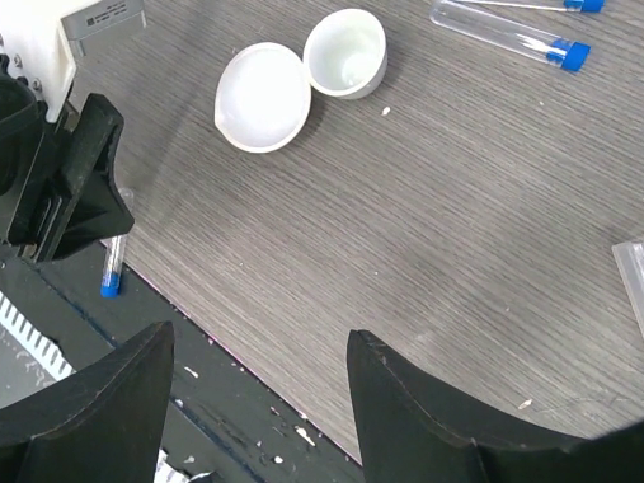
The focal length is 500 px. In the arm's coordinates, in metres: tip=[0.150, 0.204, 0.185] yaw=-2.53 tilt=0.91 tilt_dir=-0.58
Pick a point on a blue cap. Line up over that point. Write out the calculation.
Blue cap: at (111, 282)
Spot straight below the gripper: (383, 297)
Error right in the picture ~ -0.205 m
Error up in the picture ~ 0.003 m
Picture right, in the arm's axes = (cos(yaw), sin(yaw)) = (cos(-2.53), sin(-2.53)) = (-0.819, -0.574)
Picture up, in the arm's axes = (-sin(yaw), cos(yaw)) = (0.574, -0.819)
Move = error right * picture right + error up * picture up = -0.205 * (-0.819, -0.574) + 0.003 * (0.574, -0.819) = (0.170, 0.115) m
Goal = tip + move = (0.150, 0.204) + (0.170, 0.115) = (0.320, 0.319) m
Distance to move = sqrt(0.170**2 + 0.115**2) = 0.205 m
Already lined up (within 0.02 m)? 0.205 >= 0.02, so no
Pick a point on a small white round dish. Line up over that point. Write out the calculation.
Small white round dish: at (263, 88)
Spot straight below the gripper: (383, 297)
Error right in the picture ~ -0.073 m
Error up in the picture ~ 0.129 m
Picture right, in the arm's axes = (cos(yaw), sin(yaw)) = (cos(-2.53), sin(-2.53)) = (-0.819, -0.574)
Picture up, in the arm's axes = (-sin(yaw), cos(yaw)) = (0.574, -0.819)
Move = error right * picture right + error up * picture up = -0.073 * (-0.819, -0.574) + 0.129 * (0.574, -0.819) = (0.134, -0.064) m
Goal = tip + move = (0.150, 0.204) + (0.134, -0.064) = (0.284, 0.140) m
Distance to move = sqrt(0.134**2 + (-0.064)**2) = 0.148 m
Already lined up (within 0.02 m)? 0.148 >= 0.02, so no
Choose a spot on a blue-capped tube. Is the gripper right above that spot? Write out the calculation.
Blue-capped tube: at (546, 47)
Spot straight below the gripper: (383, 297)
Error right in the picture ~ 0.084 m
Error up in the picture ~ 0.134 m
Picture right, in the arm's axes = (cos(yaw), sin(yaw)) = (cos(-2.53), sin(-2.53)) = (-0.819, -0.574)
Picture up, in the arm's axes = (-sin(yaw), cos(yaw)) = (0.574, -0.819)
Move = error right * picture right + error up * picture up = 0.084 * (-0.819, -0.574) + 0.134 * (0.574, -0.819) = (0.008, -0.158) m
Goal = tip + move = (0.150, 0.204) + (0.008, -0.158) = (0.158, 0.046) m
Distance to move = sqrt(0.008**2 + (-0.158)**2) = 0.158 m
Lined up (within 0.02 m)? 0.158 >= 0.02, so no
